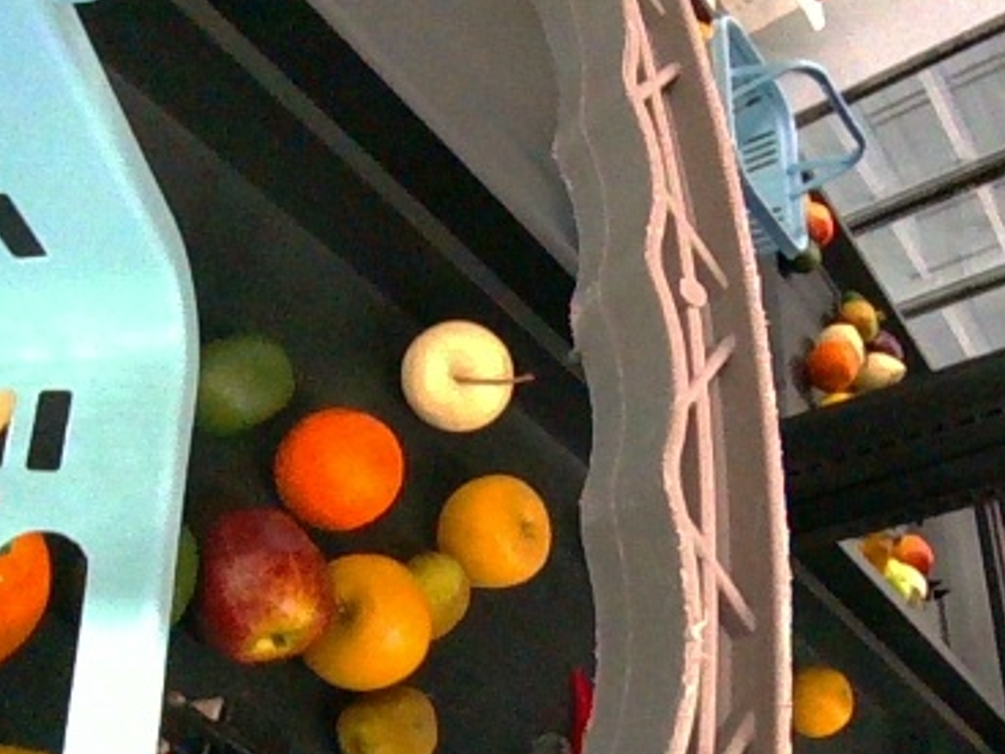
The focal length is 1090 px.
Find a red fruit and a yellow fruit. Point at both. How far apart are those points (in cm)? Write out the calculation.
Red fruit: pixel (263, 572), depth: about 59.1 cm
Yellow fruit: pixel (383, 725), depth: about 66.4 cm
Gap in the image plane: about 10.9 cm
Depth gap = 66.4 - 59.1 = 7.3 cm
Straight-line distance = sqrt(gap in the image plane^2 + depth gap^2) = sqrt(10.9^2 + 7.3^2) = 13.1 cm
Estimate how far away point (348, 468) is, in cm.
67.5
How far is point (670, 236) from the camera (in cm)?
9.1
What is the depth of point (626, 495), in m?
0.083
